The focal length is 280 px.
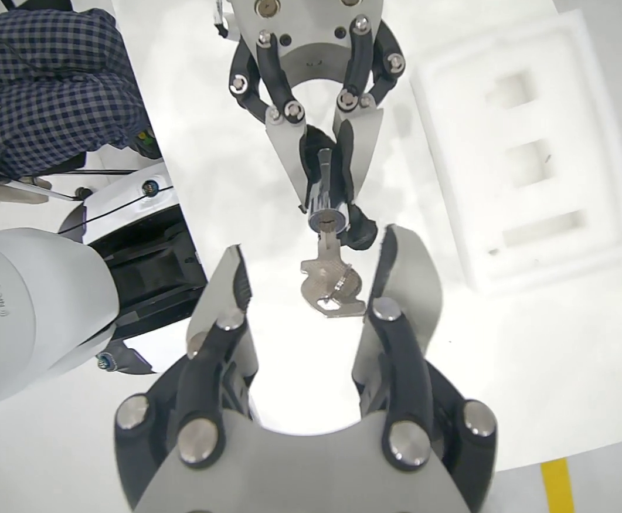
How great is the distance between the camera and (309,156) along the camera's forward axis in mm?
157

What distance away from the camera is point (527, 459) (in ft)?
1.365

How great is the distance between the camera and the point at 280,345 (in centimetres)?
46.9

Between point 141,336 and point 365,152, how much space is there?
90.4 cm

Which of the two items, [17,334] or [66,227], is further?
[66,227]

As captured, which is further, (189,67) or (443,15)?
(189,67)

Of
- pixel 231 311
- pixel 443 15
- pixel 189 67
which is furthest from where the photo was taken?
pixel 189 67

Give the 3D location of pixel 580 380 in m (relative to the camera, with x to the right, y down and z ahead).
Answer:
(0.395, 0.184, 0.382)

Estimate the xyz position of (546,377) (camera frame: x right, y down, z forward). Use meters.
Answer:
(0.346, 0.179, 0.392)

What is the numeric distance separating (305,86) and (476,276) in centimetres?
35.3

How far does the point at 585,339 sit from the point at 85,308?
73.2cm

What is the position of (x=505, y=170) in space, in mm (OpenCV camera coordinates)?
(242, -106, 334)

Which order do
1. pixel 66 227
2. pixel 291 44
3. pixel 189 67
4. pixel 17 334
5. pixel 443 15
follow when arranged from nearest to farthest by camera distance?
pixel 291 44
pixel 17 334
pixel 443 15
pixel 189 67
pixel 66 227

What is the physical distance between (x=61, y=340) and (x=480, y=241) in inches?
22.32

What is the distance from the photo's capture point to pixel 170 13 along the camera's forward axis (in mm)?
411

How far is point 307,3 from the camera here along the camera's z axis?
12.3cm

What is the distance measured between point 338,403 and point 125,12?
0.738 meters

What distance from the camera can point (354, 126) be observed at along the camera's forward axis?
130mm

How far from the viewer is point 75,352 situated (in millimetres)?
412

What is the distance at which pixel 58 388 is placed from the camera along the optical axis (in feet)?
5.158

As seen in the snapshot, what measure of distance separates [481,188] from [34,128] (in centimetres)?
86.6

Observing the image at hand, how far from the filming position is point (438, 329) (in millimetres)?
413

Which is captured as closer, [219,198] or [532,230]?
[532,230]
